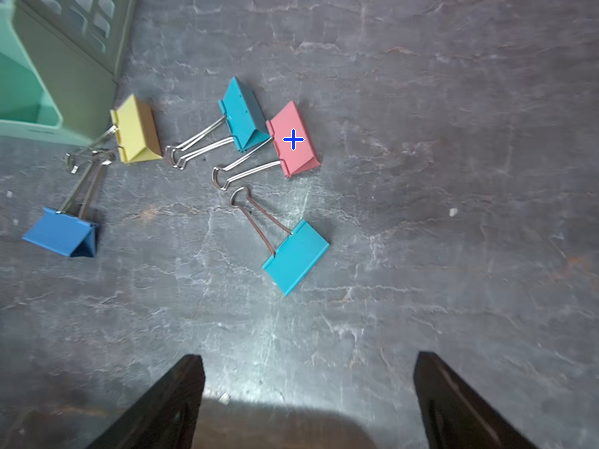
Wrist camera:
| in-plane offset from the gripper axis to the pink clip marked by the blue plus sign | Left by 0 inches / up by 2 inches |
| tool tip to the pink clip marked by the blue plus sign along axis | 7 inches |
